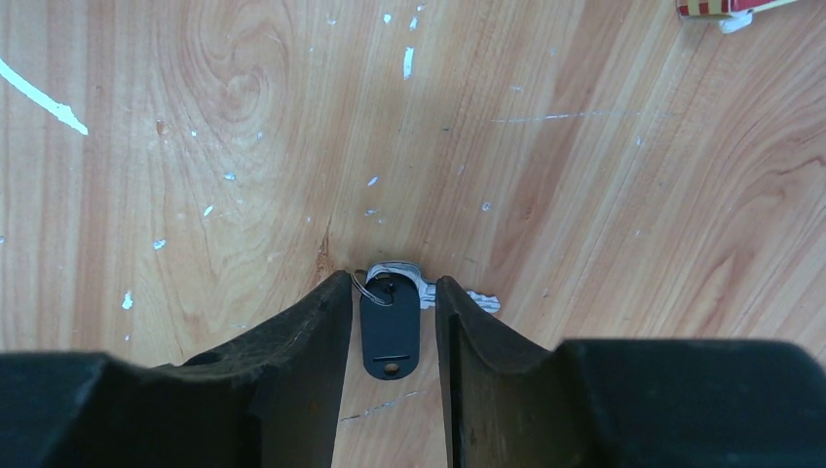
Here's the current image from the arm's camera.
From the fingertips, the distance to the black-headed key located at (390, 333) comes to 0.020 meters.
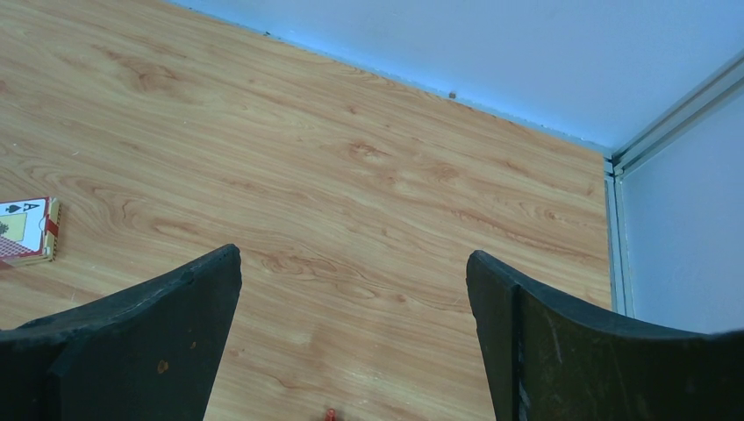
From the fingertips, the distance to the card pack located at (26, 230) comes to 0.397 meters.
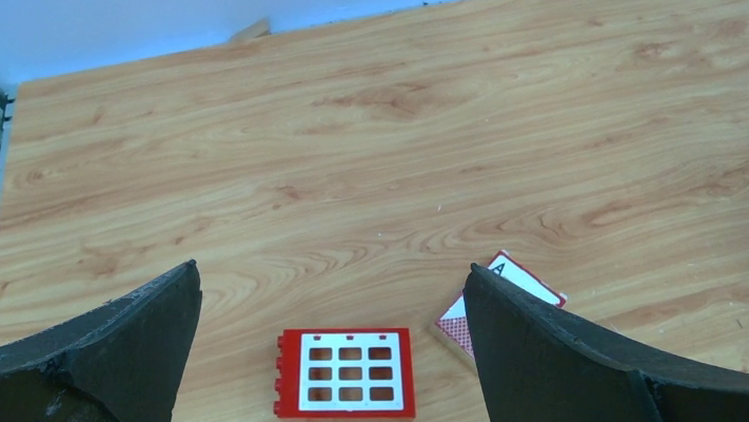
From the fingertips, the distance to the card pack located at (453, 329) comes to 0.234 meters.
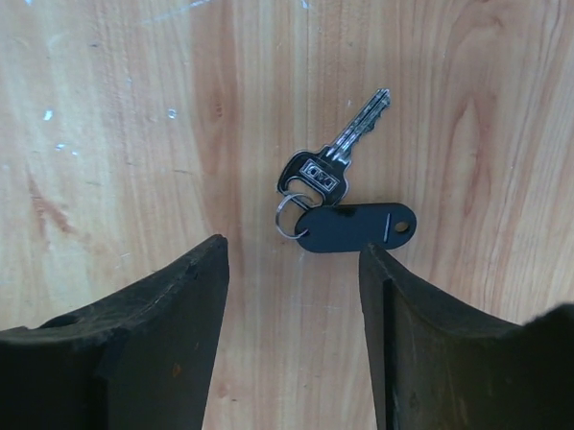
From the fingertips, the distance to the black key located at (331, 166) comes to 0.033 meters.
